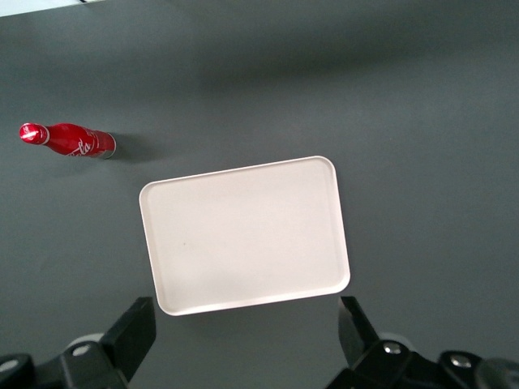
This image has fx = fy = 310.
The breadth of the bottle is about two inches.
